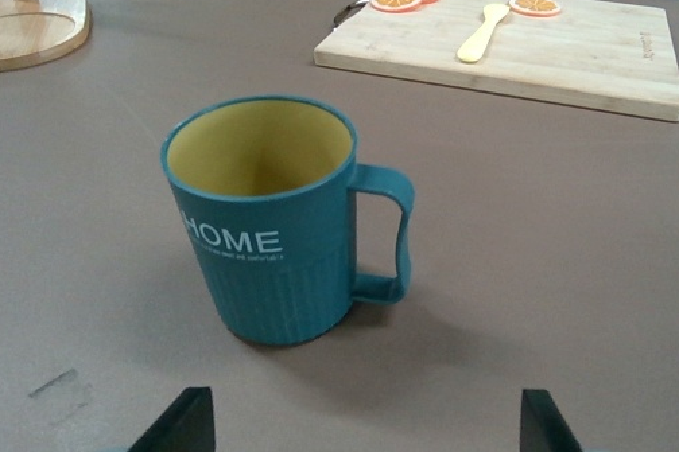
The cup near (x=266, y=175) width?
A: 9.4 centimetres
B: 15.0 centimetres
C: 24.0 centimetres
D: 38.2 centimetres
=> A
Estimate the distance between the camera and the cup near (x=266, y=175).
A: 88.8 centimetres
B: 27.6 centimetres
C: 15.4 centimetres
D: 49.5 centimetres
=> B
